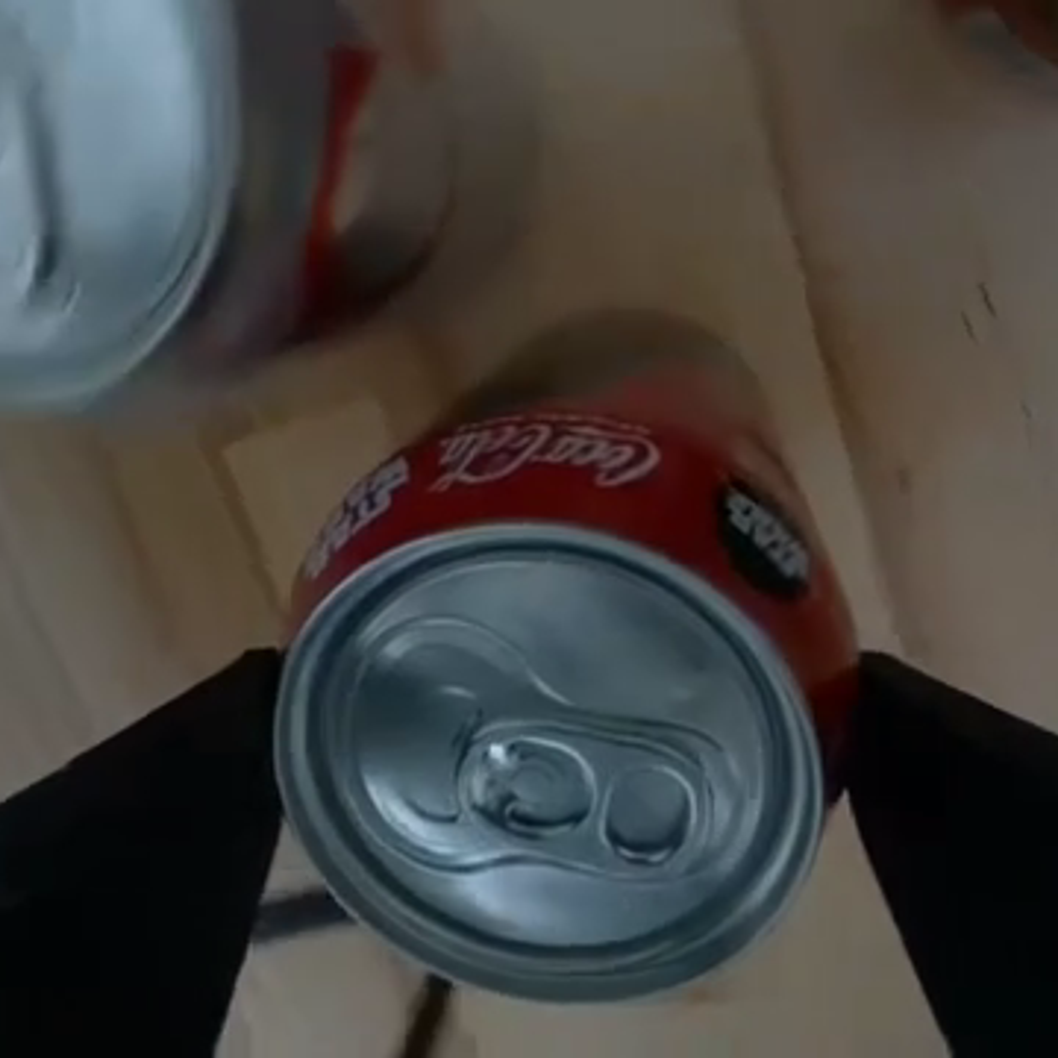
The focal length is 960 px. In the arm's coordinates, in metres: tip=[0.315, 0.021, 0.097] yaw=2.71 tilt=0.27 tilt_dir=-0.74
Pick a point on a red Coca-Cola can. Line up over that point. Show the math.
Red Coca-Cola can: at (551, 736)
Where the gripper would land: (570, 702)
Offset right in the picture: about 0.002 m
Offset up in the picture: about 0.005 m (as if seen from straight overhead; perspective puts the point's pixel below the landing spot)
Picture right, in the arm's axes = (cos(yaw), sin(yaw)) = (cos(2.71), sin(2.71)) = (-0.908, 0.418)
Picture up, in the arm's axes = (-sin(yaw), cos(yaw)) = (-0.418, -0.908)
Move = offset right * picture right + offset up * picture up = 0.002 * (-0.908, 0.418) + 0.005 * (-0.418, -0.908) = (-0.004, -0.004) m
New position = tip + move = (0.315, 0.021) + (-0.004, -0.004) = (0.311, 0.017) m
Distance to move = sqrt((-0.004)^2 + (-0.004)^2) = 0.006 m
Lined up to begin with (within 0.02 m)? 0.006 < 0.02, so yes
